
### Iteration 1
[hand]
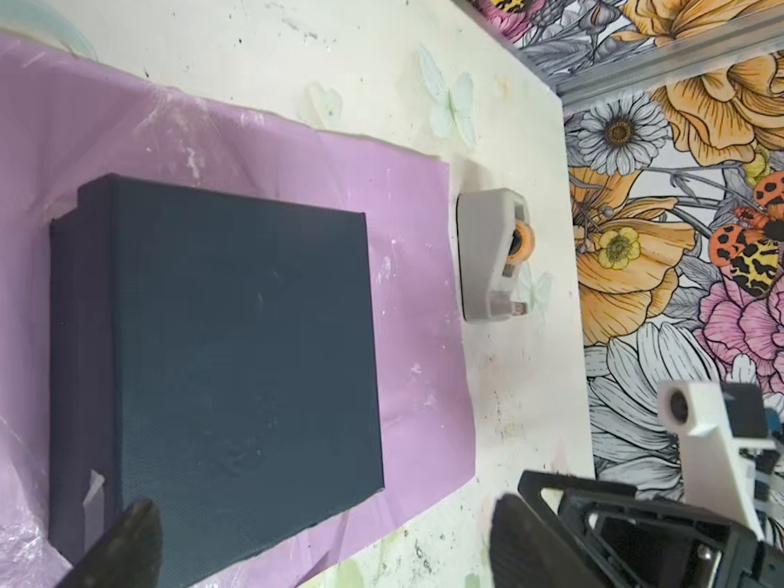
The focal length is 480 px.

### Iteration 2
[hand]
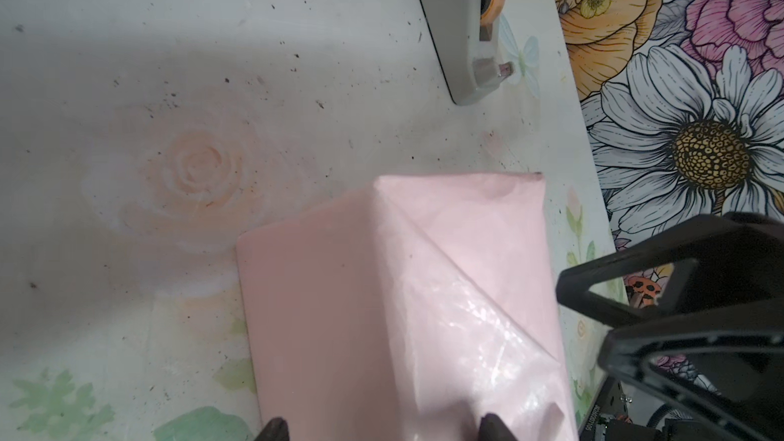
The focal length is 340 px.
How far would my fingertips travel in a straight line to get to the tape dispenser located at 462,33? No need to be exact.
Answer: 12 inches
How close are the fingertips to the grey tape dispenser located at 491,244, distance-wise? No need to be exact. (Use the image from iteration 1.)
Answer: 15 inches
